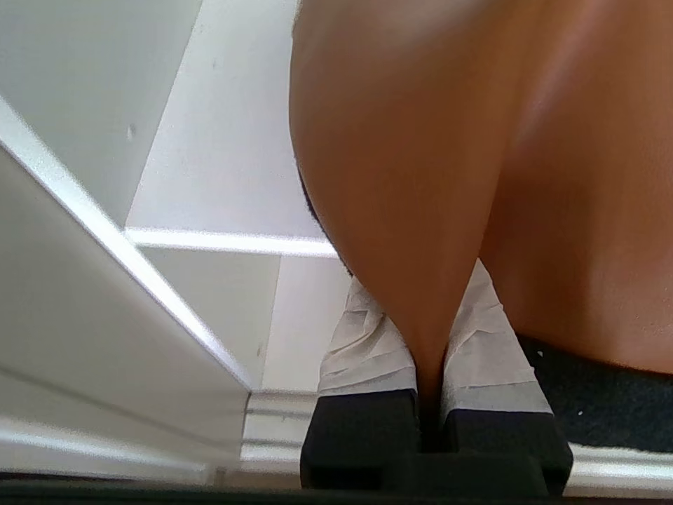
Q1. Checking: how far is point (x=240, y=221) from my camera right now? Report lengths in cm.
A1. In this image, the depth of point (x=240, y=221) is roughly 30cm.

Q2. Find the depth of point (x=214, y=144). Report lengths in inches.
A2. Point (x=214, y=144) is at a depth of 13in.

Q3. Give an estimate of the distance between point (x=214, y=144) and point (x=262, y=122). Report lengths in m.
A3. distance from point (x=214, y=144) to point (x=262, y=122) is roughly 0.04m

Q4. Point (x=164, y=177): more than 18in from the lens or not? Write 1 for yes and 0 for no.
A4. 0

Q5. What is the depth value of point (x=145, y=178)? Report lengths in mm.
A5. Seen from the camera, point (x=145, y=178) lies at a depth of 292mm.

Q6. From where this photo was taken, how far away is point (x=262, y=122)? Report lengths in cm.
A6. Measured from the camera, point (x=262, y=122) is 33cm away.

